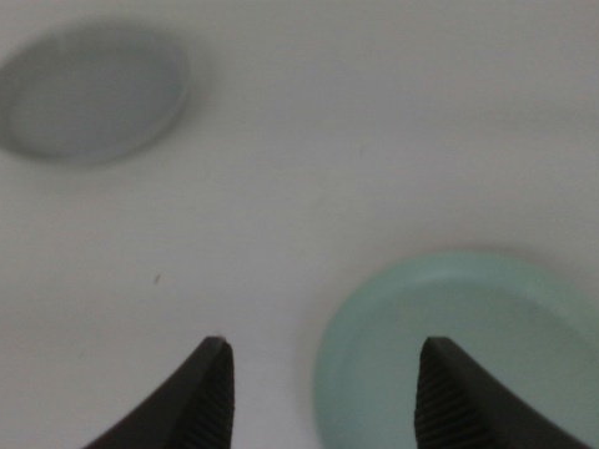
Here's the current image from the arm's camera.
1. lateral delta fingertips to the pale mint green bowl at (479, 298)
right by 0.111 metres
2. Would the pale mint green bowl at (479, 298) remain out ahead of the end effector after it moves 0.4 metres forward? Reply YES or NO.
NO
